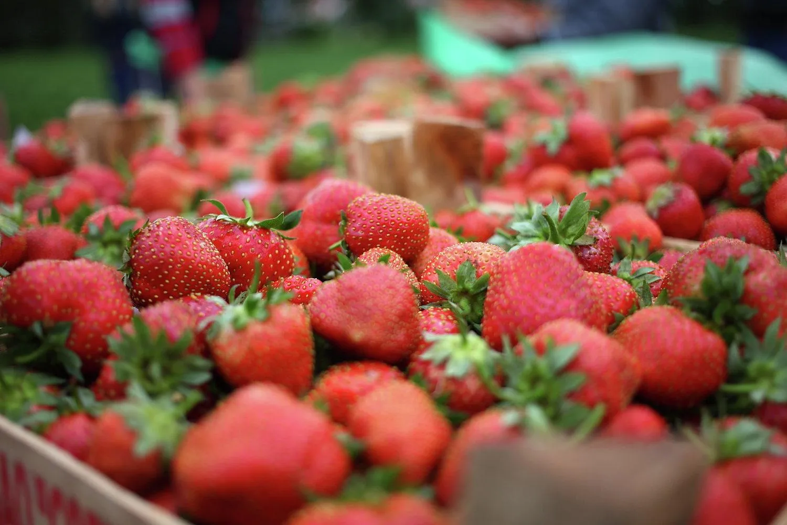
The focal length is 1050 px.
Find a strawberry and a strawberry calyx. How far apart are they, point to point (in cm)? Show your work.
Strawberry: pixel (533, 293), depth ≈ 32.4 cm
Strawberry calyx: pixel (544, 389), depth ≈ 28.7 cm
Offset across the image ≈ 2.5 cm
Depth offset = 32.4 - 28.7 = 3.7 cm
Total distance = √(offset across the image² + depth offset²) = √(2.5² + 3.7²) = 4.5 cm
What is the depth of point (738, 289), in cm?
31.7
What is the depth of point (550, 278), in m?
0.326
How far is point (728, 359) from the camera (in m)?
0.314
